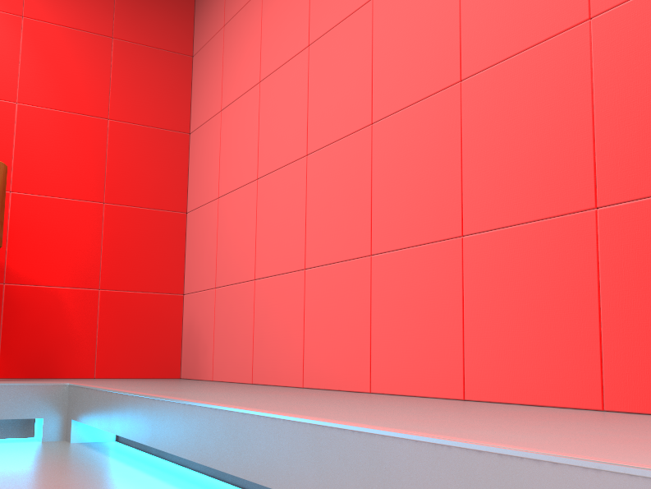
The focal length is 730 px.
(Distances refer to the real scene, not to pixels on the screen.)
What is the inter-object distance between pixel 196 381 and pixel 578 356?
238 cm

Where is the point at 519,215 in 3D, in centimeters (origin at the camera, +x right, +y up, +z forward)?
(55, 8, 205)

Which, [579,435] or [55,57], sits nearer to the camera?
[579,435]

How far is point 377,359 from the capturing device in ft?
8.47

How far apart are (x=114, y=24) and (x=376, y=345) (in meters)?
2.84

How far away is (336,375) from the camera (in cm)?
281

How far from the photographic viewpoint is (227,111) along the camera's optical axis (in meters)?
4.03

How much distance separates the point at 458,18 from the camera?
2375 millimetres

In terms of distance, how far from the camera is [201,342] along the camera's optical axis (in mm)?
4057

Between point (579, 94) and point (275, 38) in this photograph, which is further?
point (275, 38)

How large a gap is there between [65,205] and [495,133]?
275 centimetres

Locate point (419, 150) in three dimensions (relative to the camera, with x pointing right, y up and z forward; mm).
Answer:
(320, 317, 2482)

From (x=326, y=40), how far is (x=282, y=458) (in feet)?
6.96

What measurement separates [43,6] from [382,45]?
2.39 metres

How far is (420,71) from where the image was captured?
2.52 metres

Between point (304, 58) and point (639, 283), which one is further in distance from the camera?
point (304, 58)

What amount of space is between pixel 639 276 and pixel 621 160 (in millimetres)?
289

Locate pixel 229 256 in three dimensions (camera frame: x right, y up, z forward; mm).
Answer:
(-504, -65, 3823)

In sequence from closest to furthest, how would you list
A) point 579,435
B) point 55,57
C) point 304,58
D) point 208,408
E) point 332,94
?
point 579,435 → point 208,408 → point 332,94 → point 304,58 → point 55,57

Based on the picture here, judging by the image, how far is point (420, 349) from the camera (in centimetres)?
237

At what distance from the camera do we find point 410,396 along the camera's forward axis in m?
2.40

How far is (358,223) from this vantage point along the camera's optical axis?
109 inches

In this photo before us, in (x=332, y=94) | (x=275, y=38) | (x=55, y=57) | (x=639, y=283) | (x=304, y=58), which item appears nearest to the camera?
(x=639, y=283)
